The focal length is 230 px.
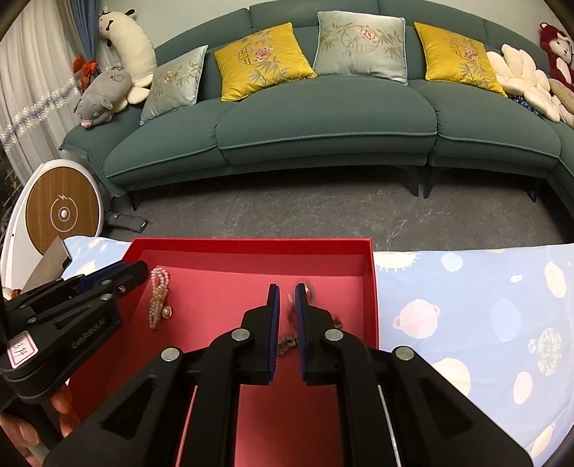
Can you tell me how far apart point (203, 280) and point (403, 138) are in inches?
24.89

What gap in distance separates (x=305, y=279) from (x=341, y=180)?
81.0 cm

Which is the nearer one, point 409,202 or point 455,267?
point 455,267

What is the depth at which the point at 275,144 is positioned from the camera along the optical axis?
0.654 meters

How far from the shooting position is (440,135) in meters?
0.526

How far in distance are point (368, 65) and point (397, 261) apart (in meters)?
0.916

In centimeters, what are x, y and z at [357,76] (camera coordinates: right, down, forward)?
(28.6, -63.0, 73.7)

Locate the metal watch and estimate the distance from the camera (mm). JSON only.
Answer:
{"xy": [289, 343], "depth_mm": 163}

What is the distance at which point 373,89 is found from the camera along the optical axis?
24.11 inches

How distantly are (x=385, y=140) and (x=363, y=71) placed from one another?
0.440 m

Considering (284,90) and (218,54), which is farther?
(218,54)

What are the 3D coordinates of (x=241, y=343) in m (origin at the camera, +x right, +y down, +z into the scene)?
(-0.015, 0.037, 0.070)

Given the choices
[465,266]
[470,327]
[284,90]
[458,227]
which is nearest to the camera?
[470,327]

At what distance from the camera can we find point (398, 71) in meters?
0.693

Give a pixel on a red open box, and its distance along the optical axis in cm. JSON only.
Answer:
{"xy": [248, 245], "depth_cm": 18.8}

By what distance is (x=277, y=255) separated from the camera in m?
0.191

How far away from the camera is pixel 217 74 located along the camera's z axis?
92.8 centimetres

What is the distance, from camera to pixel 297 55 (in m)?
0.796

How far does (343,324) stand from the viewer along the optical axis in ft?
0.543
